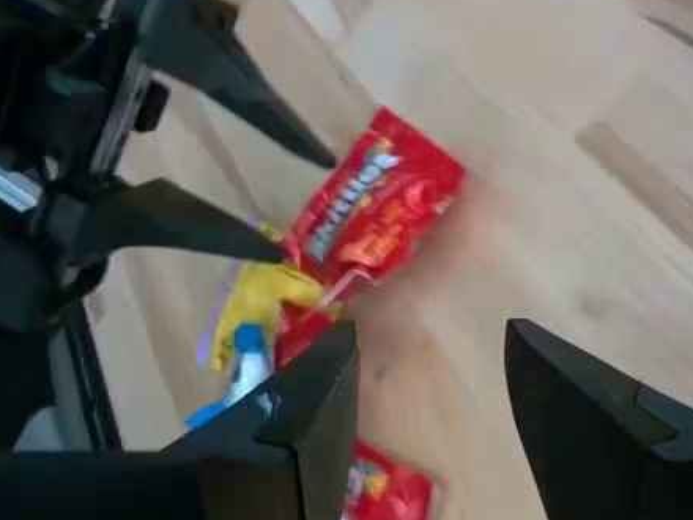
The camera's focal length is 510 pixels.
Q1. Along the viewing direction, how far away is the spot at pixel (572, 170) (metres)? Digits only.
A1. 0.170

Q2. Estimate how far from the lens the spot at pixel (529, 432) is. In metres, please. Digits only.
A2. 0.089

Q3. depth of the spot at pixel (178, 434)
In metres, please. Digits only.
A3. 0.307

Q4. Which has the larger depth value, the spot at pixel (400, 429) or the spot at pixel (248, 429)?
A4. spot at pixel (400, 429)

